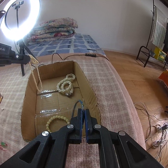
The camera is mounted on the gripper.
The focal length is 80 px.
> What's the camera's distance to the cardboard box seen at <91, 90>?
Approx. 19.9 cm.
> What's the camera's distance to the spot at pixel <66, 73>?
Approx. 32.0 cm.
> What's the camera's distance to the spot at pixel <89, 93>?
Approx. 20.9 cm.
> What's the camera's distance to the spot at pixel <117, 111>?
Approx. 21.4 cm.
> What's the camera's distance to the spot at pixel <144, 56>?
Approx. 155.5 cm.
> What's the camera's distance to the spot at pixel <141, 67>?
Approx. 120.6 cm.
